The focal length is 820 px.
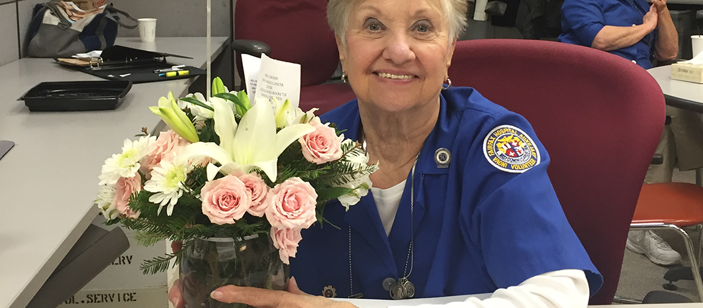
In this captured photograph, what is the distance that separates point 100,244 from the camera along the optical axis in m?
1.80

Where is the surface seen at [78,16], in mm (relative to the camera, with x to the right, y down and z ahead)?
(-1188, -596, 3558)

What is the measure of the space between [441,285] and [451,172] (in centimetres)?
18

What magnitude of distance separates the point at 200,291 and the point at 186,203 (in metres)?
0.13

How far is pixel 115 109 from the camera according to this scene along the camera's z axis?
241cm

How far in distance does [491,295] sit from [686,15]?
4159mm

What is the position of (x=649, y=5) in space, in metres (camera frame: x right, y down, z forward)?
(1.42, -0.71, 3.92)

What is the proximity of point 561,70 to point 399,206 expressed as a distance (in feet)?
1.45

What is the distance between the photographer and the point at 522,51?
156cm

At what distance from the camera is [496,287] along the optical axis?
1.20 metres

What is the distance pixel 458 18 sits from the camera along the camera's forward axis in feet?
4.40

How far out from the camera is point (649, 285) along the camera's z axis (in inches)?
120

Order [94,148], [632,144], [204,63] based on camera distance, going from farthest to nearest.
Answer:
[204,63]
[94,148]
[632,144]

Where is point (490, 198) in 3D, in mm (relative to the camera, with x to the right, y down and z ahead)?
(197, 63, 1168)

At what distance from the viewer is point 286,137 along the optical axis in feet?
2.85

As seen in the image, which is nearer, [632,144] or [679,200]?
[632,144]

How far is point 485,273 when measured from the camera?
1.28 meters

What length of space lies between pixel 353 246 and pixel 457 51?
48 cm

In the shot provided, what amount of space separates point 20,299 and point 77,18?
2.63m

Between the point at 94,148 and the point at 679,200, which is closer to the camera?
the point at 94,148

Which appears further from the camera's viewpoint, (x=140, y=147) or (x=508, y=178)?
(x=508, y=178)

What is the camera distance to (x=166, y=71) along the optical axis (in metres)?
2.98

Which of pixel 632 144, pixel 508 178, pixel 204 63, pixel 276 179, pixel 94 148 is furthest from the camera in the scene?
pixel 204 63
